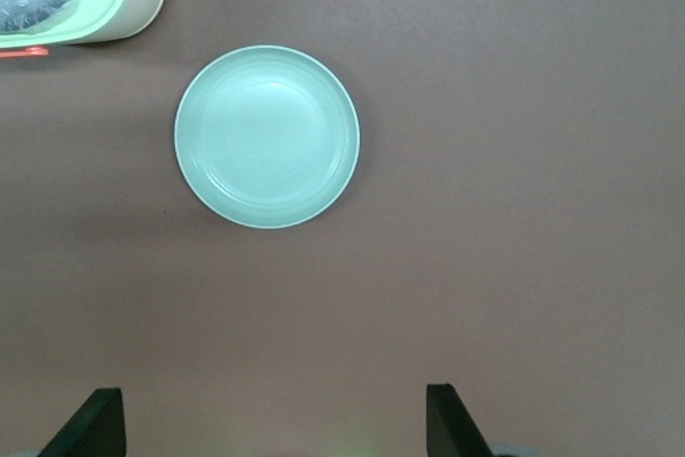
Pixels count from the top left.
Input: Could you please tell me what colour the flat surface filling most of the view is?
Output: Greyish brown
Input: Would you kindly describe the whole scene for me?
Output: A pale mint-green plate sits on a plain greyish-brown surface, with nothing on it. Part of a light green and white container with a red-orange piece at its edge shows in the top left corner. Two dark gripper fingers reach in from the bottom edge.
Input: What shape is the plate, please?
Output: Round
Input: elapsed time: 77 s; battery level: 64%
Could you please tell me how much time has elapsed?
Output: 77 s
Input: Required end-effector translation to the pale-green plate located at x=267, y=136?
Output: Left: 42 mm, then up: 75 mm, then forward: 423 mm
